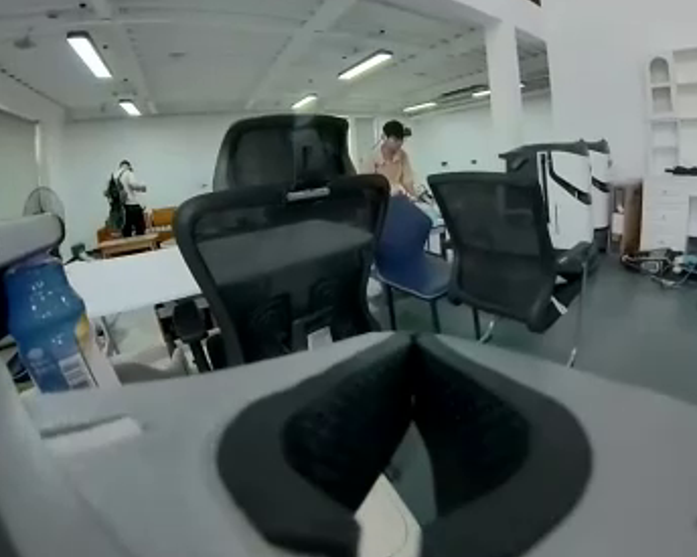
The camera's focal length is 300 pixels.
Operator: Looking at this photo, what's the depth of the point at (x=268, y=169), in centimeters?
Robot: 62.4
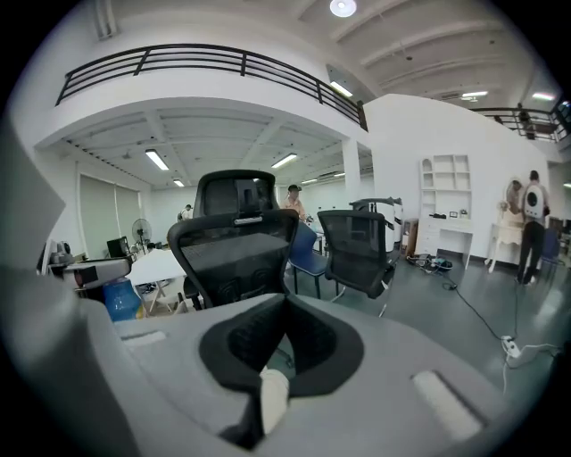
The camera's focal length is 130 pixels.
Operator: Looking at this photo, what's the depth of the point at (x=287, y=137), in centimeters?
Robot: 278.5
